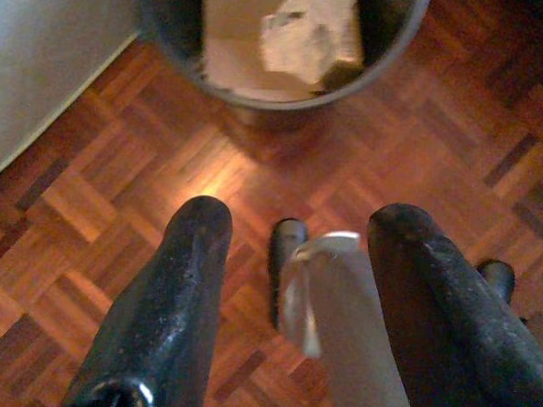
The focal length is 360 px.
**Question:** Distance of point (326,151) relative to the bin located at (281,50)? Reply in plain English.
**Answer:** As the crow flies, the bin located at (281,50) to point (326,151) is 21.7 centimetres.

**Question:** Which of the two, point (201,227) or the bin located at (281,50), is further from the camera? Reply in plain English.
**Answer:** When point (201,227) and the bin located at (281,50) are compared by camera distance, the farther is the bin located at (281,50).

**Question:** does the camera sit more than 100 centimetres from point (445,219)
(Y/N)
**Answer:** N

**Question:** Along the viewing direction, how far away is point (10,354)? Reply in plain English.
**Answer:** The estimated depth of point (10,354) from the camera is 64.6 centimetres.

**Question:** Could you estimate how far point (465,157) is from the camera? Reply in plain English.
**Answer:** Along the camera's viewing axis, point (465,157) is 65.0 centimetres out.

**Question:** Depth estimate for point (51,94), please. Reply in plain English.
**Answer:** The estimated depth of point (51,94) from the camera is 59.3 centimetres.

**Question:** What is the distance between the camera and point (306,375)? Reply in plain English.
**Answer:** The range from the camera to point (306,375) is 64.4 centimetres.

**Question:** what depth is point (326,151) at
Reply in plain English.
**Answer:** The estimated depth of point (326,151) from the camera is 64.3 centimetres.

